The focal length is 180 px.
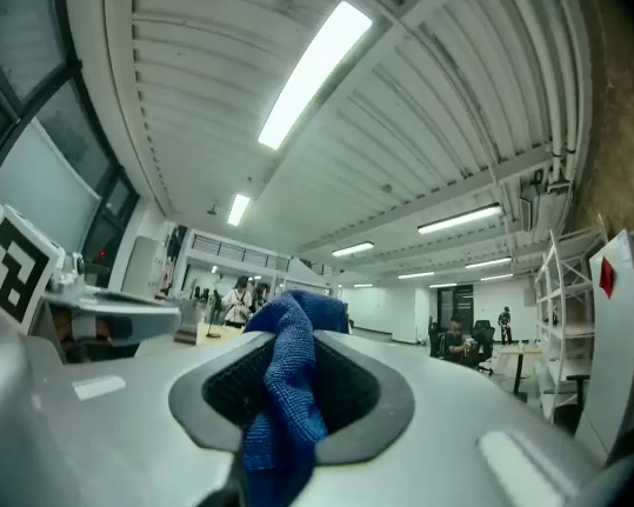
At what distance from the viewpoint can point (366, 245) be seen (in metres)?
3.357

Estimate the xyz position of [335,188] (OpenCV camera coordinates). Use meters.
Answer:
(0.273, -0.903, 2.389)

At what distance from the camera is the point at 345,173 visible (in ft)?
6.807

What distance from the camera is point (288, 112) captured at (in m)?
0.999

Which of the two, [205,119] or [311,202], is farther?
[311,202]

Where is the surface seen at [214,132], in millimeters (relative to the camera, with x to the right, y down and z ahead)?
(-1087, -1318, 1485)

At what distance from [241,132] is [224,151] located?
417 millimetres

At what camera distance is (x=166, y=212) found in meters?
3.113

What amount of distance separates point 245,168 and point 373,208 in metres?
2.039

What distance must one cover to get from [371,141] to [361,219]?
168.6 centimetres

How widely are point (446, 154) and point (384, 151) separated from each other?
27.66 inches

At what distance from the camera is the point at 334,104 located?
106.7cm

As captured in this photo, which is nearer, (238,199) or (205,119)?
(205,119)

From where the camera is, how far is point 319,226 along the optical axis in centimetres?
365.5

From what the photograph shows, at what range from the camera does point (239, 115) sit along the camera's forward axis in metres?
1.318

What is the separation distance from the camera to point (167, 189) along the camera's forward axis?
2579mm

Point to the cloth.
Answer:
(284, 402)

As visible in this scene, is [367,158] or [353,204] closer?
[367,158]
